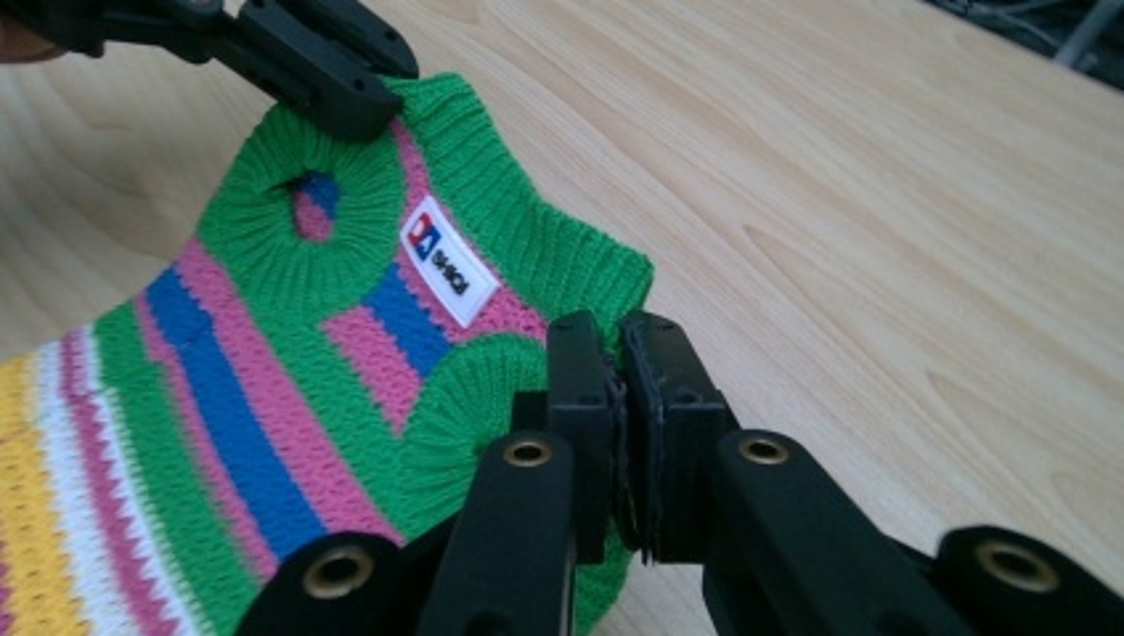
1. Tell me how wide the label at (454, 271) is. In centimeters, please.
1.3
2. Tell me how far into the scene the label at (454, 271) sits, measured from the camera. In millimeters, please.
143
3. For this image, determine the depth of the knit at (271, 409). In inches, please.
6.1
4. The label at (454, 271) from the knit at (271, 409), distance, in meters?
0.065
